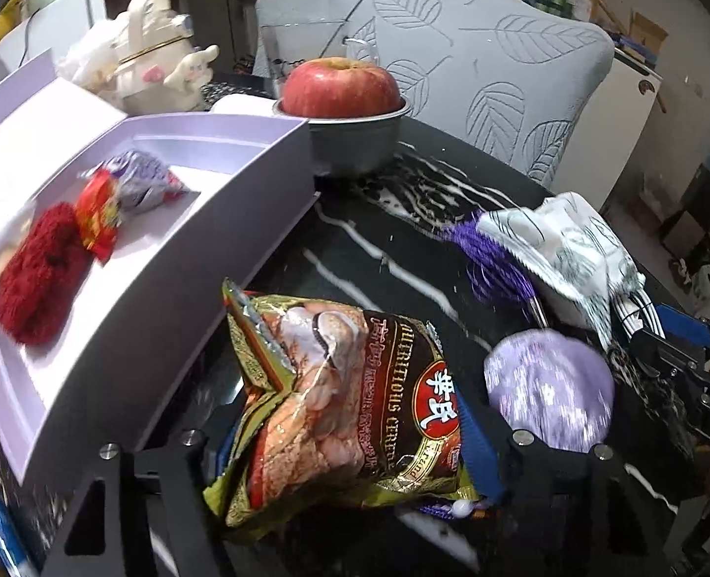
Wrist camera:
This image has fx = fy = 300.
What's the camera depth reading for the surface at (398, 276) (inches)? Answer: 6.3 inches or so.
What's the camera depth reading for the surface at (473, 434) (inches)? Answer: 3.1 inches or so.
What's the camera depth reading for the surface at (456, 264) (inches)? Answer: 6.5 inches or so.
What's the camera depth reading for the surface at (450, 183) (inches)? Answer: 8.5 inches or so.
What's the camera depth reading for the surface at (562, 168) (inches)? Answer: 44.9 inches or so.
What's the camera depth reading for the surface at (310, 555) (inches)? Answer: 3.2 inches or so.
